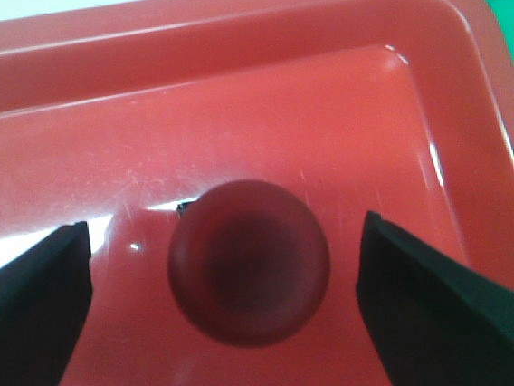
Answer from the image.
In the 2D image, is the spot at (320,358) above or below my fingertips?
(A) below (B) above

A

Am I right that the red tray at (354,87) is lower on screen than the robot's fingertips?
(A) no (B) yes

A

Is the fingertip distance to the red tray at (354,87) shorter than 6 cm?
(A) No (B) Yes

A

